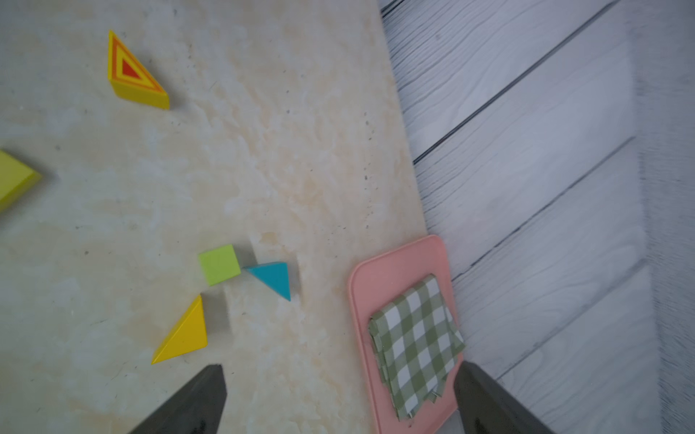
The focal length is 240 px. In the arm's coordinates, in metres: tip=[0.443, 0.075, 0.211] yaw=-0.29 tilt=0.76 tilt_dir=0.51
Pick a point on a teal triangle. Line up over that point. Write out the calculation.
Teal triangle: at (271, 273)
Where the gripper would land: (241, 288)
Offset right in the picture ≈ 0.024 m
Offset up in the picture ≈ 0.017 m
Picture right, in the arm's axes = (cos(yaw), sin(yaw)) = (cos(-0.29), sin(-0.29)) = (0.958, -0.286)
Picture up, in the arm's axes = (-sin(yaw), cos(yaw)) = (0.286, 0.958)
Move = offset right × picture right + offset up × picture up = 0.024 × (0.958, -0.286) + 0.017 × (0.286, 0.958) = (0.028, 0.009) m
New position = tip + move = (0.443, 0.075) + (0.028, 0.009) = (0.471, 0.084) m
Length of the move = √(0.028² + 0.009²) = 0.029 m
Already lined up (within 0.02 m)? 0.029 ≥ 0.02, so no
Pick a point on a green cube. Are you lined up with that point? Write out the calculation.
Green cube: at (218, 261)
Where the gripper would land: (241, 288)
Offset right in the picture ≈ -0.027 m
Offset up in the picture ≈ 0.030 m
Picture right, in the arm's axes = (cos(yaw), sin(yaw)) = (cos(-0.29), sin(-0.29)) = (0.958, -0.286)
Picture up, in the arm's axes = (-sin(yaw), cos(yaw)) = (0.286, 0.958)
Move = offset right × picture right + offset up × picture up = -0.027 × (0.958, -0.286) + 0.030 × (0.286, 0.958) = (-0.017, 0.036) m
New position = tip + move = (0.443, 0.075) + (-0.017, 0.036) = (0.426, 0.111) m
Length of the move = √((-0.017)² + 0.036²) = 0.040 m
Lined up (within 0.02 m)? 0.040 ≥ 0.02, so no
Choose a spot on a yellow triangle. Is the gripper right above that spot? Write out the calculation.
Yellow triangle: at (186, 338)
Where the gripper would land: (241, 288)
Offset right in the picture ≈ -0.049 m
Offset up in the picture ≈ -0.031 m
Picture right, in the arm's axes = (cos(yaw), sin(yaw)) = (cos(-0.29), sin(-0.29)) = (0.958, -0.286)
Picture up, in the arm's axes = (-sin(yaw), cos(yaw)) = (0.286, 0.958)
Move = offset right × picture right + offset up × picture up = -0.049 × (0.958, -0.286) + (-0.031) × (0.286, 0.958) = (-0.056, -0.016) m
New position = tip + move = (0.443, 0.075) + (-0.056, -0.016) = (0.387, 0.059) m
Length of the move = √((-0.056)² + (-0.016)²) = 0.058 m
Lined up (within 0.02 m)? 0.058 ≥ 0.02, so no
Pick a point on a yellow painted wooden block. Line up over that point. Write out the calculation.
Yellow painted wooden block: at (136, 86)
Where the gripper would land: (241, 288)
Offset right in the picture ≈ -0.092 m
Offset up in the picture ≈ 0.168 m
Picture right, in the arm's axes = (cos(yaw), sin(yaw)) = (cos(-0.29), sin(-0.29)) = (0.958, -0.286)
Picture up, in the arm's axes = (-sin(yaw), cos(yaw)) = (0.286, 0.958)
Move = offset right × picture right + offset up × picture up = -0.092 × (0.958, -0.286) + 0.168 × (0.286, 0.958) = (-0.040, 0.187) m
New position = tip + move = (0.443, 0.075) + (-0.040, 0.187) = (0.403, 0.262) m
Length of the move = √((-0.040)² + 0.187²) = 0.191 m
Already lined up (within 0.02 m)? 0.191 ≥ 0.02, so no
